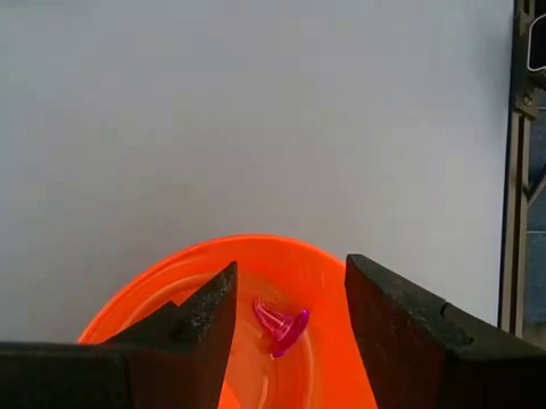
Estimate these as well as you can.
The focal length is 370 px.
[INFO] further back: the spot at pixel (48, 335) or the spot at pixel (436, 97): spot at pixel (436, 97)
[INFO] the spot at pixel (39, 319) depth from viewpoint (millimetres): 122
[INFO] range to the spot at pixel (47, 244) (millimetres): 126
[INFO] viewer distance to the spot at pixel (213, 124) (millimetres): 162
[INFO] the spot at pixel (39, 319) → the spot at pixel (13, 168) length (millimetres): 54
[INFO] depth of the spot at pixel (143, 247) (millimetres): 142
